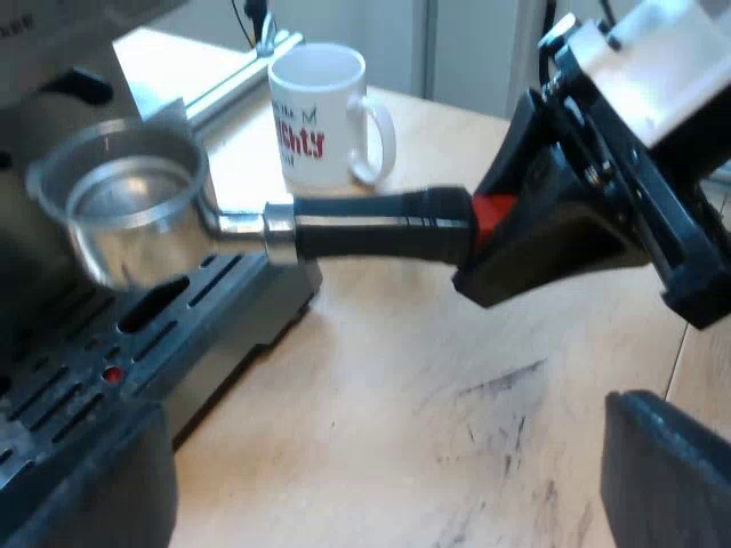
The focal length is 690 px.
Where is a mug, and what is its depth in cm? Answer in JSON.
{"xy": [321, 103], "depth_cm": 55.2}
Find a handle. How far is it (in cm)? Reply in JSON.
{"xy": [427, 225], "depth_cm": 26.7}
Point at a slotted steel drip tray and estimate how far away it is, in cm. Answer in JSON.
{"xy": [93, 347], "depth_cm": 40.2}
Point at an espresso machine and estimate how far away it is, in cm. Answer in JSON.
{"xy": [110, 373], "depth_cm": 39.1}
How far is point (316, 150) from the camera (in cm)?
58.2
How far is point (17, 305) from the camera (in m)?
0.428
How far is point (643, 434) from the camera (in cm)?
10.5
